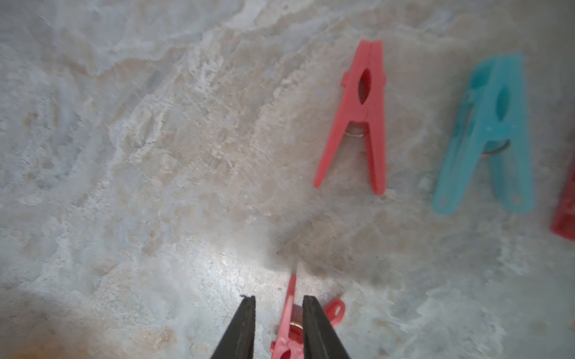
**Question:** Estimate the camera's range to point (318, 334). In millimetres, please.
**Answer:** 70 mm

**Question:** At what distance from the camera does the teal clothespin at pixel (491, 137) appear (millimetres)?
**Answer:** 73 mm

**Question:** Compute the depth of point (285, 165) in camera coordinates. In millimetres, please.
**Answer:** 99 mm

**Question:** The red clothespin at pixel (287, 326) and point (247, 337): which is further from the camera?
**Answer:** the red clothespin at pixel (287, 326)

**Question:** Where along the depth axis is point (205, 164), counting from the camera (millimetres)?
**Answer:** 106 mm

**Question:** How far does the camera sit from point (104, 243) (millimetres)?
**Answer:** 128 mm

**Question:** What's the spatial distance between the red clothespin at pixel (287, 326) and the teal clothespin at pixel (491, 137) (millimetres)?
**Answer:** 116 mm

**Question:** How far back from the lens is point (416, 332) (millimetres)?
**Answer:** 105 mm

